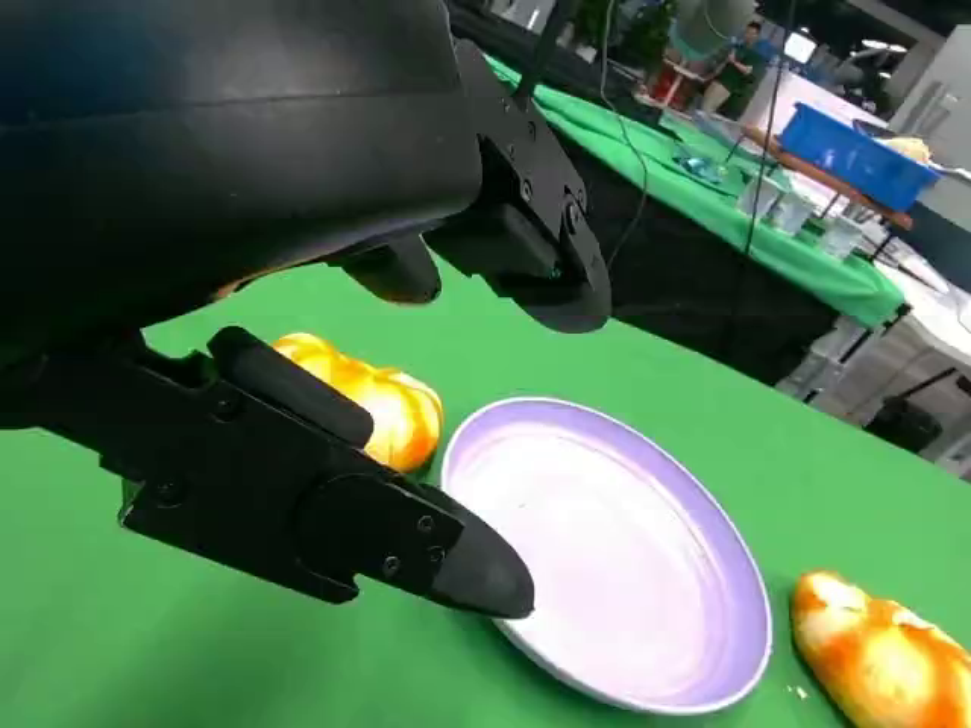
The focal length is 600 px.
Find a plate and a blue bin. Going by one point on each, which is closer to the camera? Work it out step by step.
Plate: pixel (653, 618), depth ≈ 31.0 cm
Blue bin: pixel (813, 137), depth ≈ 93.7 cm
Compare the depths: 31.0 < 93.7
Closer: plate
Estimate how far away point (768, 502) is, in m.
0.449
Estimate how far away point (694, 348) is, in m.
0.995
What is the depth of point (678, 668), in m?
0.291
